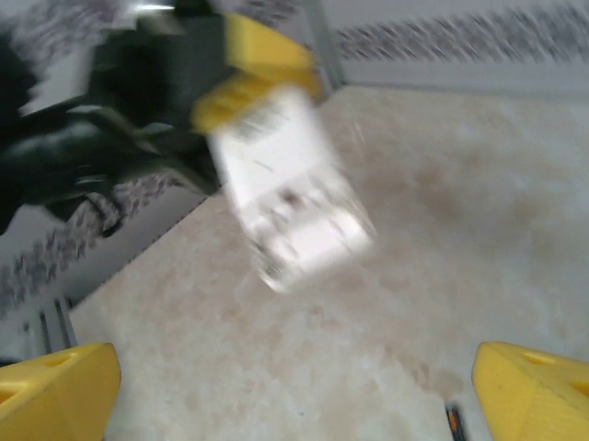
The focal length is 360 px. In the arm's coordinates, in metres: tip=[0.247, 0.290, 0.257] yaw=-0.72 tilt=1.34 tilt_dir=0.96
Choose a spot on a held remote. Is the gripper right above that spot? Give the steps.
Held remote: pixel (290, 197)
Spot straight below the gripper: below the picture
Gap right in the picture: about -0.005 m
Gap up in the picture: about 0.081 m
Picture right, in the arm's axes = (cos(yaw), sin(yaw)) = (cos(-0.72), sin(-0.72)) = (0.752, -0.659)
Picture up, in the arm's axes = (-sin(yaw), cos(yaw)) = (0.659, 0.752)
Move = gap right * picture right + gap up * picture up = -0.005 * (0.752, -0.659) + 0.081 * (0.659, 0.752) = (0.050, 0.064) m
Goal = tip + move = (0.247, 0.290) + (0.050, 0.064) = (0.297, 0.354) m
Length of the move = sqrt(0.050^2 + 0.064^2) = 0.081 m
Lined up (within 0.02 m)? 0.081 >= 0.02, so no
